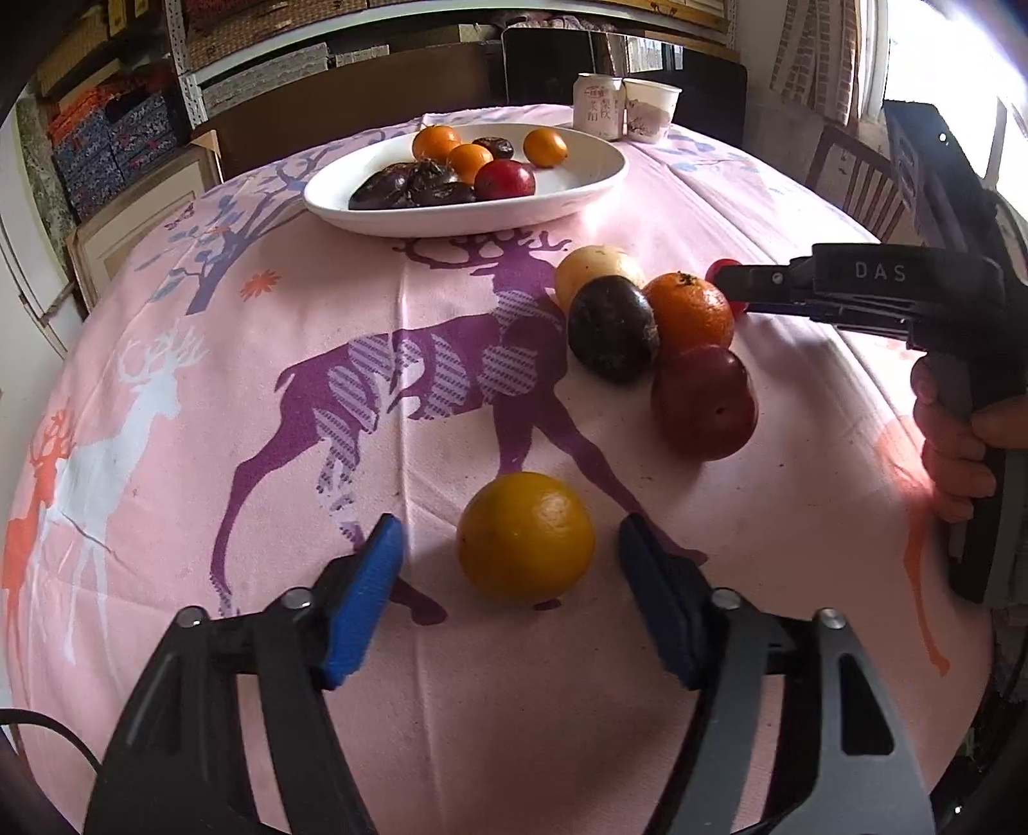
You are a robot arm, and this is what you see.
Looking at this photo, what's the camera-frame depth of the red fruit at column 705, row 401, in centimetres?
around 12 centimetres
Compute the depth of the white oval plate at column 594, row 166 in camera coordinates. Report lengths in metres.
around 0.28 metres
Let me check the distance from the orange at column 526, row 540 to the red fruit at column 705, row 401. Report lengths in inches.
around 3 inches
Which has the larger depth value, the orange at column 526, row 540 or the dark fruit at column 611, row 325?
the dark fruit
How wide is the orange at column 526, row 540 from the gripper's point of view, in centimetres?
around 4 centimetres
